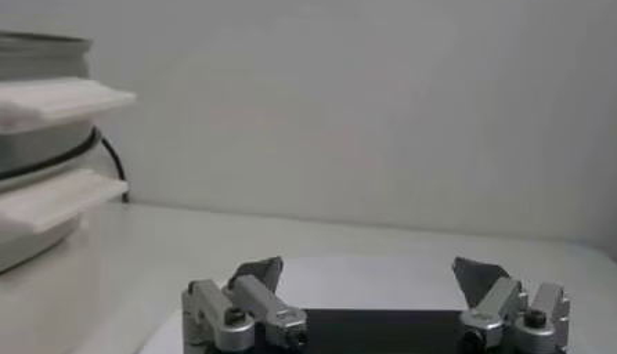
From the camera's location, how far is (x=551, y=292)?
16.3 cm

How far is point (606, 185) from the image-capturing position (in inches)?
21.10

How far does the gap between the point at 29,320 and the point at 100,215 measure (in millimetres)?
310

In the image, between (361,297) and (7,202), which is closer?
(7,202)

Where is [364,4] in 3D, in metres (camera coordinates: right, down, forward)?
(0.066, -0.202, 0.518)

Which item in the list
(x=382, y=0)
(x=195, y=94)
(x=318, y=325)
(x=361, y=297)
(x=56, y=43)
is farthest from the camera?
(x=195, y=94)

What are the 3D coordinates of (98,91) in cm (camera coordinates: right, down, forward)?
(-12.8, -5.3, 28.8)

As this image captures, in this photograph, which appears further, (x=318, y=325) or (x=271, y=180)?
(x=271, y=180)

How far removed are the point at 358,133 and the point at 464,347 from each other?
43.4 centimetres

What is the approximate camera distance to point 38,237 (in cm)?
29.7

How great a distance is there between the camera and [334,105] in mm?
559

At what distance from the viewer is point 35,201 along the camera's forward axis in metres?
0.26

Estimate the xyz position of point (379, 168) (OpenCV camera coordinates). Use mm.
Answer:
(92, -12, 574)

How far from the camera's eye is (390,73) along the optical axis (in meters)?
0.54

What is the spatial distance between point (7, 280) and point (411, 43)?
0.44 m

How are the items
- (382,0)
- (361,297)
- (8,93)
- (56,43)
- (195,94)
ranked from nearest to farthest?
1. (8,93)
2. (56,43)
3. (361,297)
4. (382,0)
5. (195,94)

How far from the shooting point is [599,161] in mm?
528

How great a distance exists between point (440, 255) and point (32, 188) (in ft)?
1.34

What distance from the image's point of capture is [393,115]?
1.808 ft

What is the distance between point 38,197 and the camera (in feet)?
0.88

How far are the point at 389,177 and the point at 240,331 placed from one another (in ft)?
1.48

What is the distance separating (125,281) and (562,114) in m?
0.51
